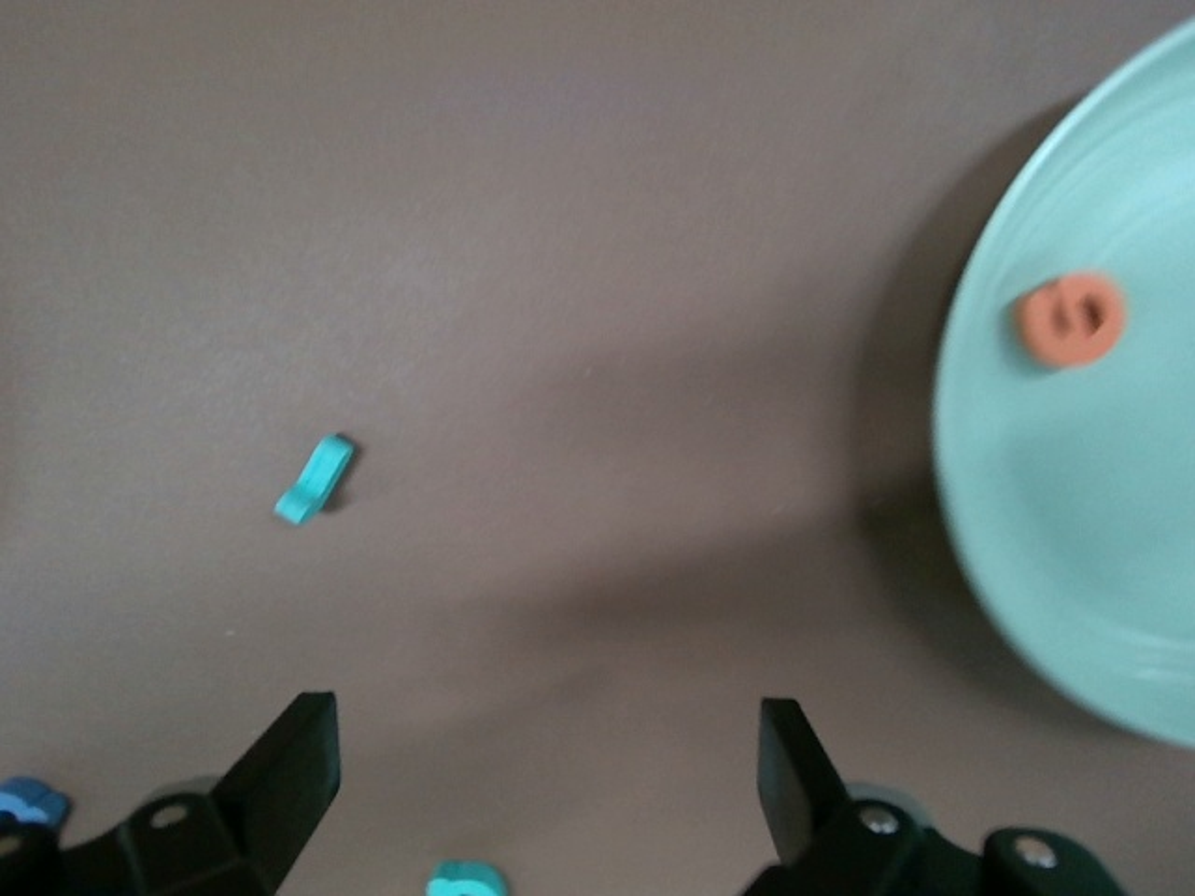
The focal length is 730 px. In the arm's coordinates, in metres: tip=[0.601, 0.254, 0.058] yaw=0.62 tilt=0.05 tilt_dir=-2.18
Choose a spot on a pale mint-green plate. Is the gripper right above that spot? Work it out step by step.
Pale mint-green plate: at (1068, 465)
Where the gripper would land: (574, 617)
Error right in the image ~ 0.144 m
Error up in the image ~ 0.048 m
Image right, in the arm's axes = (cos(yaw), sin(yaw)) = (cos(0.62), sin(0.62)) = (0.814, 0.581)
Image up, in the arm's axes = (-sin(yaw), cos(yaw)) = (-0.581, 0.814)
Move = error right * image right + error up * image up = 0.144 * (0.814, 0.581) + 0.048 * (-0.581, 0.814) = (0.089, 0.123) m
Goal = tip + move = (0.601, 0.254) + (0.089, 0.123) = (0.690, 0.377) m
Length of the move = sqrt(0.089**2 + 0.123**2) = 0.152 m
Lined up (within 0.02 m)? 0.152 >= 0.02, so no
